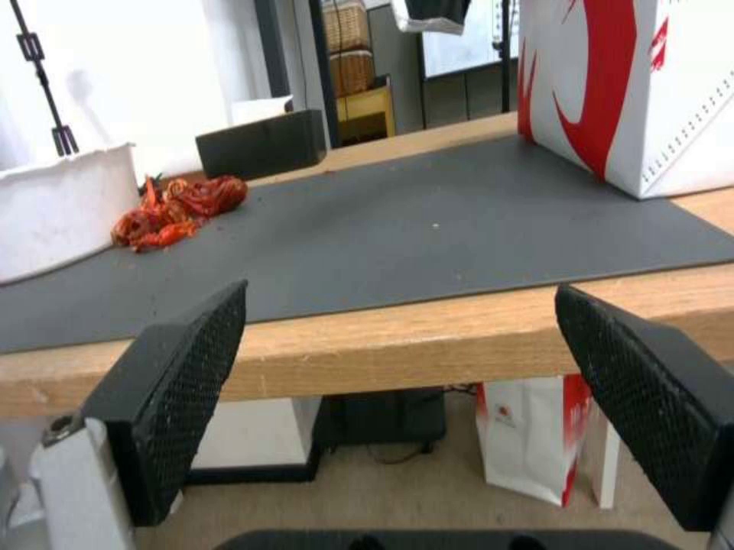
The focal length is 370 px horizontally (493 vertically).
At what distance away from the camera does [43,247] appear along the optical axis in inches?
16.42

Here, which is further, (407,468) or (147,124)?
(407,468)

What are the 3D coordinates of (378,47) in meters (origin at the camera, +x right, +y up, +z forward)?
(0.078, 1.210, 2.554)

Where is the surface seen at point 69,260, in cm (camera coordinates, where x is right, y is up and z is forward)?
(-35.2, 1.8, 43.3)

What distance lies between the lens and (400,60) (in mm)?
2560

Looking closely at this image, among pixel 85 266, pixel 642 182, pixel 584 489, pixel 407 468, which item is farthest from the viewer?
pixel 407 468

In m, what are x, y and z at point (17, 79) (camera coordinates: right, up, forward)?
(-0.807, 0.349, 0.848)

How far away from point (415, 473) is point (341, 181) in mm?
850

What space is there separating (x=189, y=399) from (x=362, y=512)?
1.099 m

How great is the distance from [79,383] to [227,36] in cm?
81.2

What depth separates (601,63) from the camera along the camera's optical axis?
27.9cm

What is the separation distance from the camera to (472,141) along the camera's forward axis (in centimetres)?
55.8

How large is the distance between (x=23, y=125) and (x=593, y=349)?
1217mm

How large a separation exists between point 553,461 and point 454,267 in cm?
89.3

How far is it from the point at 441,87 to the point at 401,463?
206.0 centimetres

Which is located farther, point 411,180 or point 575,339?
point 411,180

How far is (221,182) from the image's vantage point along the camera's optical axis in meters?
0.550

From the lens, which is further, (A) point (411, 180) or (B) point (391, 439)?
(B) point (391, 439)

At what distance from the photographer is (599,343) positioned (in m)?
0.097

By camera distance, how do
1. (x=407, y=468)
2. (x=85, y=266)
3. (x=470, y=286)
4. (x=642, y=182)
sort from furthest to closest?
1. (x=407, y=468)
2. (x=85, y=266)
3. (x=642, y=182)
4. (x=470, y=286)

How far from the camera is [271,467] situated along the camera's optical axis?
1.205 metres

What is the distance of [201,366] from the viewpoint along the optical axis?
8.9 centimetres

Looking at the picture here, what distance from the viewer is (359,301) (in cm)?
22.5
